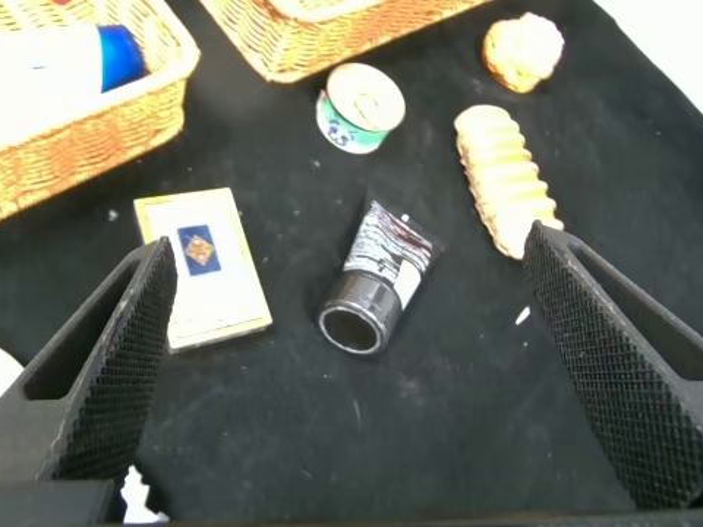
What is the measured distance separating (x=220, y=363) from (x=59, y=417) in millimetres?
218

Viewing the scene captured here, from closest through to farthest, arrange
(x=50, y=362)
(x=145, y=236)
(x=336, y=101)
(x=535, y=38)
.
(x=50, y=362) < (x=145, y=236) < (x=336, y=101) < (x=535, y=38)

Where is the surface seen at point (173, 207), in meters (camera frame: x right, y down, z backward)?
(-0.112, -0.035, -0.289)

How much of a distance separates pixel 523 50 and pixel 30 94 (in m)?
0.43

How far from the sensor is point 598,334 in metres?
0.10

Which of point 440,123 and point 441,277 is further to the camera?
point 440,123

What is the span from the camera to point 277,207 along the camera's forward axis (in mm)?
334

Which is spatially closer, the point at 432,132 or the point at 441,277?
the point at 441,277

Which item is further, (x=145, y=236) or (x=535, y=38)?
(x=535, y=38)

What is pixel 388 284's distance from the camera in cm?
30.2

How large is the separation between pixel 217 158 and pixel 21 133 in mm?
130

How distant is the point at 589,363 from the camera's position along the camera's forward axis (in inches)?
3.96

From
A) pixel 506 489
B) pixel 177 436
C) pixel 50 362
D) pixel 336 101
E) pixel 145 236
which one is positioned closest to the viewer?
pixel 50 362

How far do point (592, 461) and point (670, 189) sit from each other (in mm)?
346

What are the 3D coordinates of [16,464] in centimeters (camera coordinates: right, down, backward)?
(-4.6, 2.8, -6.1)

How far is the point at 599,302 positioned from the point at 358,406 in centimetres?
22.6

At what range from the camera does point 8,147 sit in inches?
8.55

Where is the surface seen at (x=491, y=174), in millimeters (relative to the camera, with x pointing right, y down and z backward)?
(115, -74, -403)

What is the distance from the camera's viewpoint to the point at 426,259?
356 millimetres

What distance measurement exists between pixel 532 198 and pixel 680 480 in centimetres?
34.8

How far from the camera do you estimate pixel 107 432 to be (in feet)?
0.26

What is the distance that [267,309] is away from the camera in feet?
0.95

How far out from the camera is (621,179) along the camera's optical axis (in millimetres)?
523
